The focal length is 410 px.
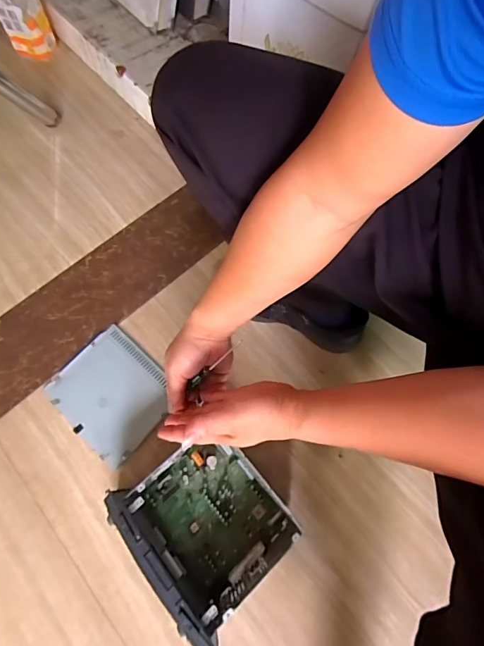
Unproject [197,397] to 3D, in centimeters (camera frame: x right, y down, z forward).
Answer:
(-6.0, 9.4, 55.8)

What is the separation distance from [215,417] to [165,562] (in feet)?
0.83

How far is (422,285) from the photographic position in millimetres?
426

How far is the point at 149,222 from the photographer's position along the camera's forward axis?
2.523 ft

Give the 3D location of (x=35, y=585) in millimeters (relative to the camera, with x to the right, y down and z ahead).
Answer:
(-291, 360, 619)

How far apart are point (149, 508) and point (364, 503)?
32.0cm

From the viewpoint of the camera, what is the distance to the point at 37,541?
0.63 metres

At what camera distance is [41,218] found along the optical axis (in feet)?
2.53

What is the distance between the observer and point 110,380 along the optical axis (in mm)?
699

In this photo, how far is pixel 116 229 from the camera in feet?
2.55

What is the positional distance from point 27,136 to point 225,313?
682 mm

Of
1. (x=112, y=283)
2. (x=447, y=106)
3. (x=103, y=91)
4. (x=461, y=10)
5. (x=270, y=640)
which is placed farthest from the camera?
(x=103, y=91)

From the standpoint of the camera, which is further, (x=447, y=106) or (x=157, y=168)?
(x=157, y=168)

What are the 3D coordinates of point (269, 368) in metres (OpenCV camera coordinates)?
(0.046, 0.071, 0.728)

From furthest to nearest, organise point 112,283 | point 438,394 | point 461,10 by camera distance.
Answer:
point 112,283
point 438,394
point 461,10

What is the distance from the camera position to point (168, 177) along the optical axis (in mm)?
806

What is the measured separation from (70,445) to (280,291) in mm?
453

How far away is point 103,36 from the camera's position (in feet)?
2.55

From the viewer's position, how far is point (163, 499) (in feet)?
2.07

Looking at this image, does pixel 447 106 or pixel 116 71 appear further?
pixel 116 71

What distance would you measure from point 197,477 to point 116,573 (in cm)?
16.5

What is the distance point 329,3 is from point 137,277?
20.50 inches

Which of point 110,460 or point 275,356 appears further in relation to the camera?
point 275,356
